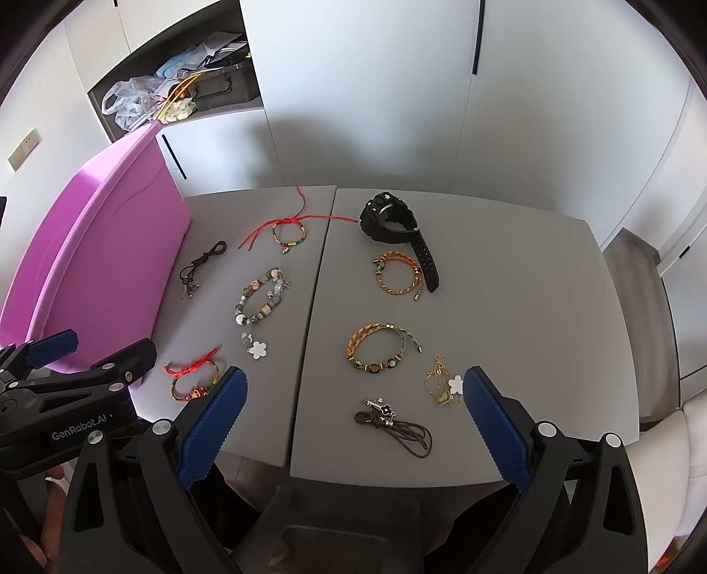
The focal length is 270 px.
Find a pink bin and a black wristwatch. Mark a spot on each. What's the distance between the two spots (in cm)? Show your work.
Pink bin: pixel (136, 198), depth ≈ 22.9 cm
Black wristwatch: pixel (384, 208), depth ≈ 30.7 cm
Difference in the image plane ≈ 29.8 cm
Depth difference = 30.7 - 22.9 = 7.8 cm
Total distance = √(difference in the image plane² + depth difference²) = √(29.8² + 7.8²) = 30.8 cm
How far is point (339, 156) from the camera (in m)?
0.654
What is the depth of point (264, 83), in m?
0.485
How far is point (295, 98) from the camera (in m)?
0.517
